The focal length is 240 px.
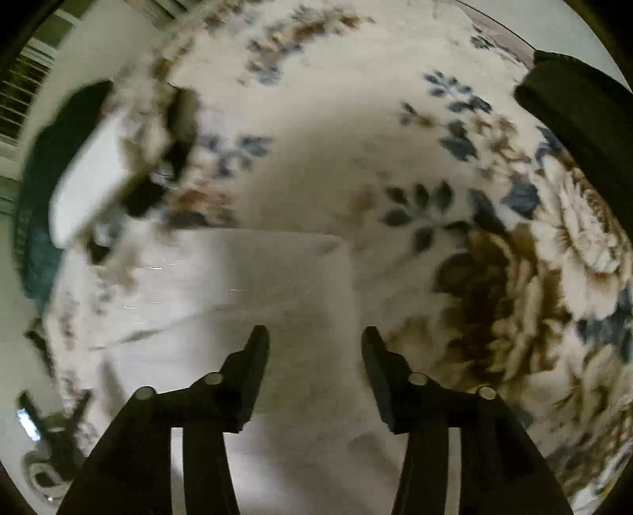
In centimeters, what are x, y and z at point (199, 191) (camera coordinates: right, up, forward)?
(-14.5, 9.5, 26.3)

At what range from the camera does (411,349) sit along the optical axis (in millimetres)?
182

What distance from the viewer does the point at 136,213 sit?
281mm

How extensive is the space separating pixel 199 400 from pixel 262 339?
0.043 m

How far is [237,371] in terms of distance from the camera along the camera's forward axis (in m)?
0.082

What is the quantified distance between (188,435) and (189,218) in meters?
0.266

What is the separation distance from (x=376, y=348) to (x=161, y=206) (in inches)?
12.71

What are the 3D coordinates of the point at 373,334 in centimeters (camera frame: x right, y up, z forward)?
(2.5, -2.9, 10.4)

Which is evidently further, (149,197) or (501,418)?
(149,197)

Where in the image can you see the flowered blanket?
[494,257]

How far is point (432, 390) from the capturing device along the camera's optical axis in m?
0.070

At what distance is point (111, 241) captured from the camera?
0.931 ft

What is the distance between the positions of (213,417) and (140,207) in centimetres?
34.4

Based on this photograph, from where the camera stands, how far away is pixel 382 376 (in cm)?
8.3

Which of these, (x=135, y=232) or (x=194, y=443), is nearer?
(x=194, y=443)

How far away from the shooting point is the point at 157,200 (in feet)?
0.917

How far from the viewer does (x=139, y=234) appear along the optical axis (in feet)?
0.927
